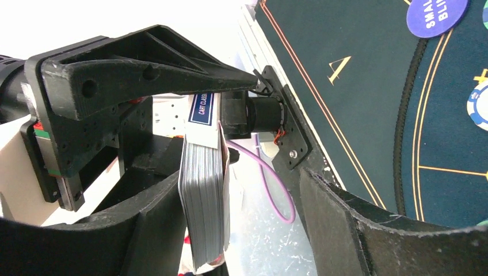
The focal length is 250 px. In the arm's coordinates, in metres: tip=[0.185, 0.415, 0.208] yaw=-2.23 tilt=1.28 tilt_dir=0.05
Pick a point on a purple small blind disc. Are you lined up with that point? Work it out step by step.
Purple small blind disc: pixel (434, 15)
Spot straight below the gripper: (433, 170)
Gap right in the picture ≈ 0.009 m
Gap up in the picture ≈ 0.135 m
Picture right, in the arm's axes = (cos(yaw), sin(yaw)) = (cos(-2.23), sin(-2.23)) = (-0.612, -0.790)
Picture up, in the arm's axes = (-sin(yaw), cos(yaw)) = (0.790, -0.612)
Move = gap right * picture right + gap up * picture up = 0.009 * (-0.612, -0.790) + 0.135 * (0.790, -0.612) = (0.101, -0.090) m
Goal = tip + move = (0.185, 0.415) + (0.101, -0.090) = (0.286, 0.325) m
Length of the move = sqrt(0.101^2 + (-0.090)^2) = 0.135 m
Lined up (within 0.02 m)? 0.135 >= 0.02, so no
